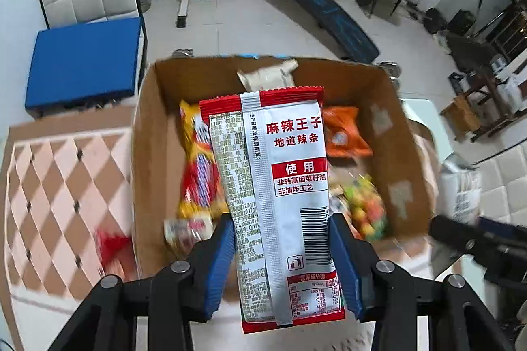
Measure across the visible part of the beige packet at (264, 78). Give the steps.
Actual size ≈ 6.4 cm
Edge pixels: (242, 84), (291, 72)
Size in pixels = √((291 − 242)² + (84 − 72)²) = 50 px
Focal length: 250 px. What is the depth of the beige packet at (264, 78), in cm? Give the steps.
Depth = focal length × actual size / size in pixels = 250 × 6.4 / 50 = 32.0 cm
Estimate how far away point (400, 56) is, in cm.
176.0
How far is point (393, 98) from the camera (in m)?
0.340
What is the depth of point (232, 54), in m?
1.386
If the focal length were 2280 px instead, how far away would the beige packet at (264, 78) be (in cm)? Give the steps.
Depth = focal length × actual size / size in pixels = 2280 × 6.4 / 50 = 291.8 cm
